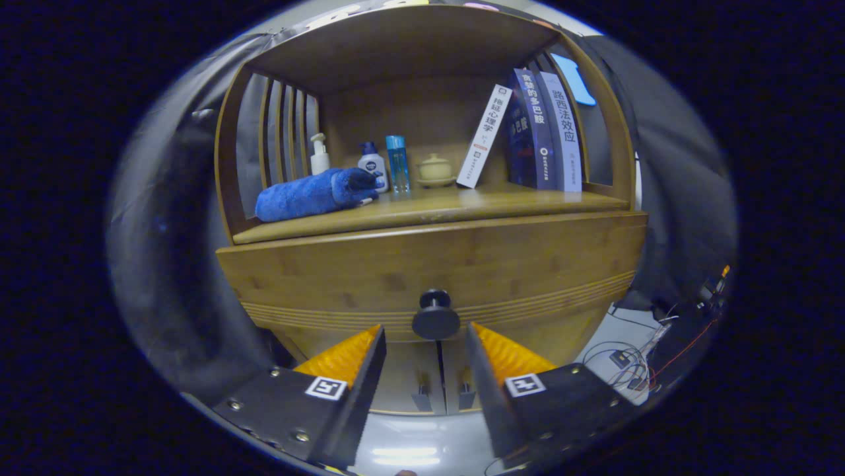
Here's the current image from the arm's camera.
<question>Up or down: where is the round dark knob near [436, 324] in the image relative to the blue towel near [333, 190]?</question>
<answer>Down</answer>
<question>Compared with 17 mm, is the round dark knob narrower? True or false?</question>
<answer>False</answer>
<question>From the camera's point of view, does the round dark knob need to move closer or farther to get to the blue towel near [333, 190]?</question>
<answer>Farther</answer>
